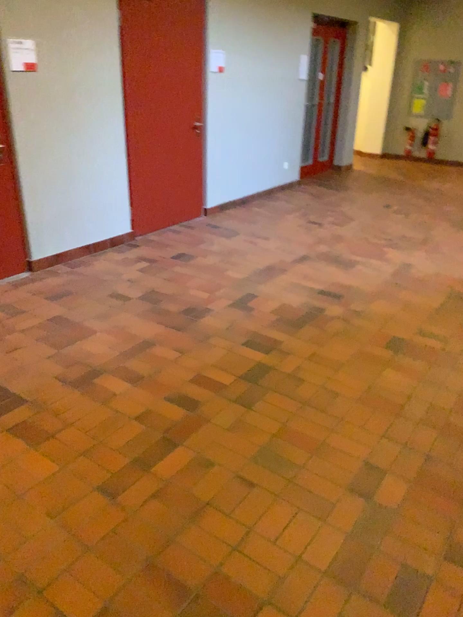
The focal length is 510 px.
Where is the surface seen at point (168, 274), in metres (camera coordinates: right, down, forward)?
(-0.50, -0.22, 4.17)

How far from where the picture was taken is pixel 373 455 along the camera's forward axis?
7.37 feet

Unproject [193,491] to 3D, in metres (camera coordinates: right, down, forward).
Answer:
(-0.15, 0.76, 2.04)

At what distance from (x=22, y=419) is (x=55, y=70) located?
2802 millimetres

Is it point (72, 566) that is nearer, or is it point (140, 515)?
point (72, 566)

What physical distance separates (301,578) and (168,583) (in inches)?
17.3

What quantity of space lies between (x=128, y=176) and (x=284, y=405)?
10.3 feet

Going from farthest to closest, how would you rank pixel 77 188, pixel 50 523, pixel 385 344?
pixel 77 188, pixel 385 344, pixel 50 523

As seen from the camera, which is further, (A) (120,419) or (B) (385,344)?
(B) (385,344)

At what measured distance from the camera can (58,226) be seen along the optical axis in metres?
4.32

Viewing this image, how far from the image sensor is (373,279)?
4.13m

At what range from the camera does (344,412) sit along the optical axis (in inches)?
99.5

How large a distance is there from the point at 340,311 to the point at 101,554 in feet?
7.60

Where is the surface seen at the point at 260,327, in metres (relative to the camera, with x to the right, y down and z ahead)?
(0.19, 0.17, 3.33)

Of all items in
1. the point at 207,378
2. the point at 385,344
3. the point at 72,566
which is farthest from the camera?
the point at 385,344

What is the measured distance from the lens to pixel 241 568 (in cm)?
173

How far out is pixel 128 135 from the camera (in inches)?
189

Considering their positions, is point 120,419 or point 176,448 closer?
point 176,448

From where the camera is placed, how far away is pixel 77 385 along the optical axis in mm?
2703

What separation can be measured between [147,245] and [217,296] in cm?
134

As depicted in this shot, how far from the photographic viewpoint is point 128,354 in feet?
9.86

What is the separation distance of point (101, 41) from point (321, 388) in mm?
3406

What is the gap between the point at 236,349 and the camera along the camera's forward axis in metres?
3.08
